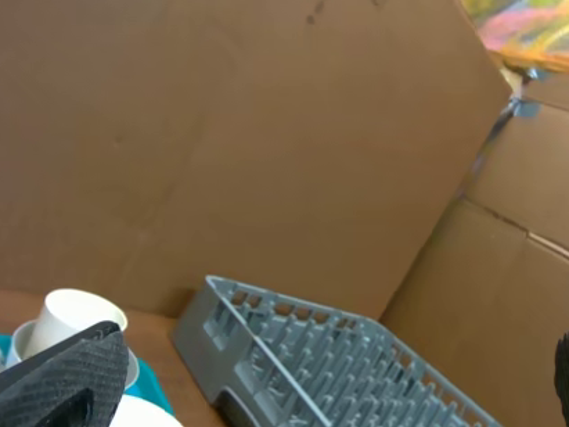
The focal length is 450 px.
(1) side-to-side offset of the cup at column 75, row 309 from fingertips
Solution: For the fingers to line up with the cup at column 75, row 309, the hand should shift 25.4 cm left.
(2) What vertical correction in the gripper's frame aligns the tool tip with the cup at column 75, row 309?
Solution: The gripper's vertical error to the cup at column 75, row 309, expressed in its own frame, is 21.8 cm down.
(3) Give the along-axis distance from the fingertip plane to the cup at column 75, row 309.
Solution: The gripper's remaining advance to be level with the cup at column 75, row 309 is 25.7 cm.
